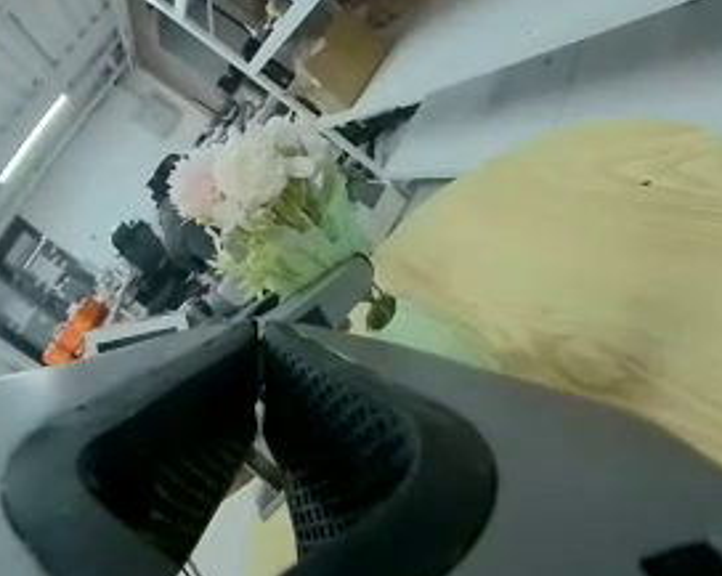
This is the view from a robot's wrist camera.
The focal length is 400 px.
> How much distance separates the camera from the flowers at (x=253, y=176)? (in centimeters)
24
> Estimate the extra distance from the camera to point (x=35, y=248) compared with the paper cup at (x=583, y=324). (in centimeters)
Not in this picture
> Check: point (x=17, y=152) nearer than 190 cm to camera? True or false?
False
